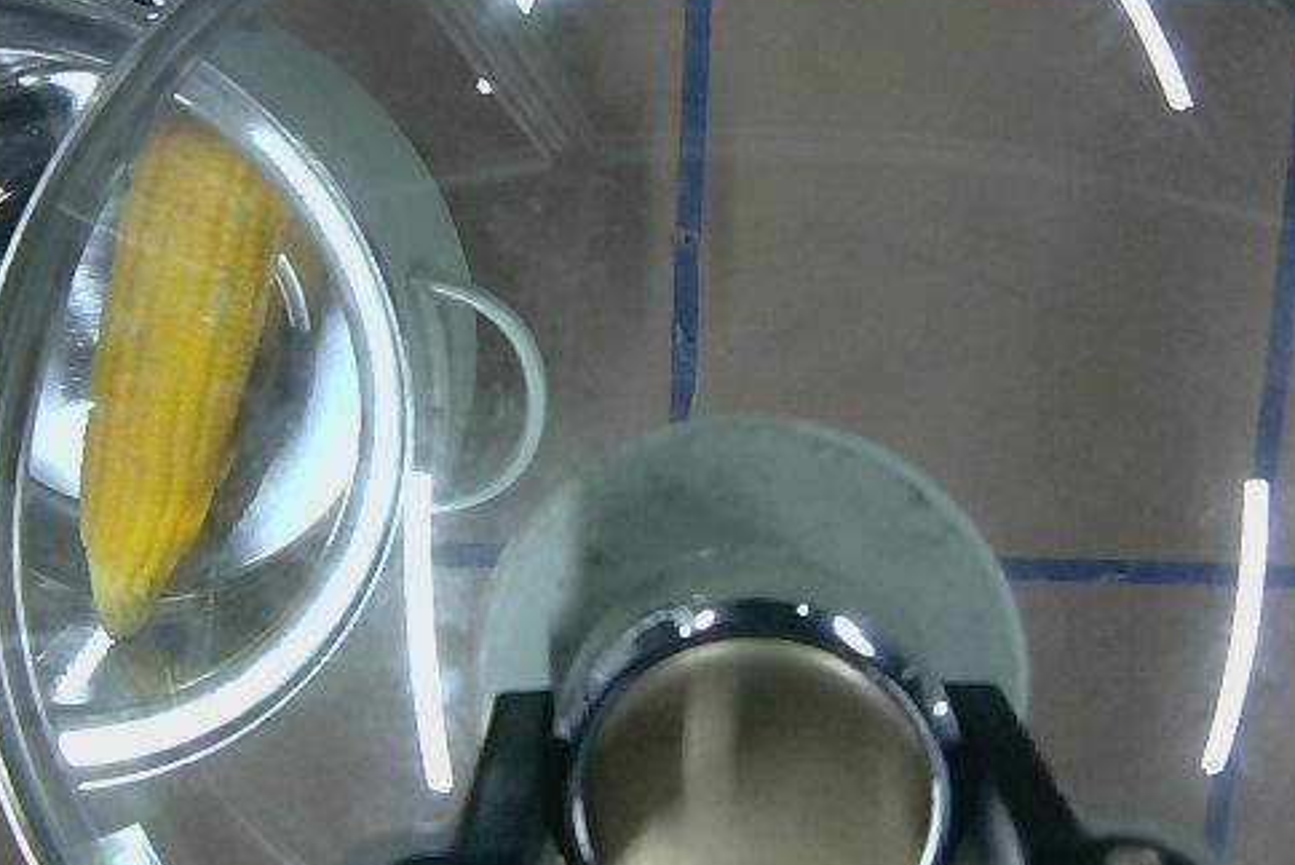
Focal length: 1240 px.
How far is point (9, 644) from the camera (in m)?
0.201
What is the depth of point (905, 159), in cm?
47.8
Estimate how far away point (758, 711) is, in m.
0.134
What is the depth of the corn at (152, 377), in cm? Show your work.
True size ≈ 4.5 cm
Opposite edges: (96, 367), (243, 395)
Size in the image = sqrt((243 - 96)^2 + (395 - 367)^2) = 150 px
Depth = focal length * true size / size in the image = 1240 * 4.5 / 150 = 37.2 cm
